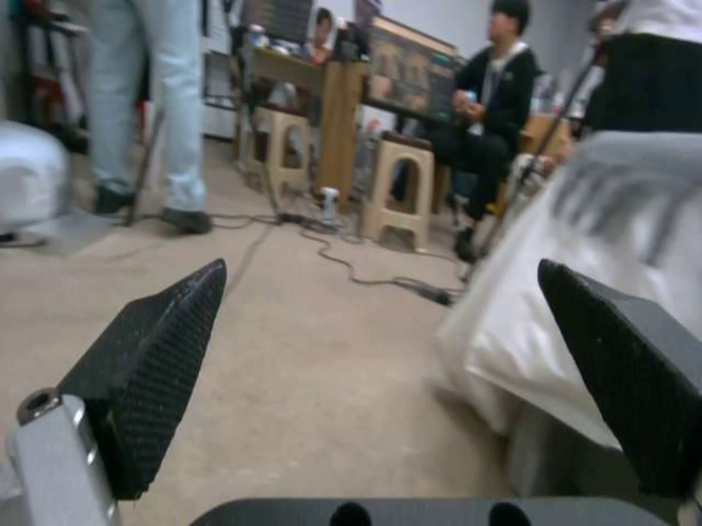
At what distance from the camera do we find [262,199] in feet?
6.72

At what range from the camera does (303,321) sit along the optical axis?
1058 millimetres

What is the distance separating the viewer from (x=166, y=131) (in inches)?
50.12

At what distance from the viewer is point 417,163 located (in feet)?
5.80

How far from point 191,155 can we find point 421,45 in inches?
46.53

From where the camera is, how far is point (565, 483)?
70.3 centimetres

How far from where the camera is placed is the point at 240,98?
2355mm

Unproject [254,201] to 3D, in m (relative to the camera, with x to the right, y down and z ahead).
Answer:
(-0.540, -0.273, 1.993)

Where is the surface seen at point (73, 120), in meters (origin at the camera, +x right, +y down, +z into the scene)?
(-1.558, -0.617, 1.980)

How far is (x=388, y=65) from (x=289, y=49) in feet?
2.94

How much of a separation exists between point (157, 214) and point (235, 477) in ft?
3.83

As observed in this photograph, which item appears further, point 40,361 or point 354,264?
point 354,264

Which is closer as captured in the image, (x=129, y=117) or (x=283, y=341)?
(x=283, y=341)

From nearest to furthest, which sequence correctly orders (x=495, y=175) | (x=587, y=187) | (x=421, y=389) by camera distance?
(x=587, y=187)
(x=421, y=389)
(x=495, y=175)

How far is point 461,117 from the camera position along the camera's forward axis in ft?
6.62

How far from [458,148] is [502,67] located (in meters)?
0.43

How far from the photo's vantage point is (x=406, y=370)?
38.26 inches

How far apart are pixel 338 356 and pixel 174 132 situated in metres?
0.87

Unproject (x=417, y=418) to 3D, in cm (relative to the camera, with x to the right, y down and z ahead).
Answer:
(15.2, 26.1, 81.0)

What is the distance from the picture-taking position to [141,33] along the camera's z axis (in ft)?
4.13

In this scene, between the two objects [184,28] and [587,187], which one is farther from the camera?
[184,28]

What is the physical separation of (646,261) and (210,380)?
778 mm

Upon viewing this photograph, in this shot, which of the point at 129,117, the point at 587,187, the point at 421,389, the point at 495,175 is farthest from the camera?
the point at 495,175
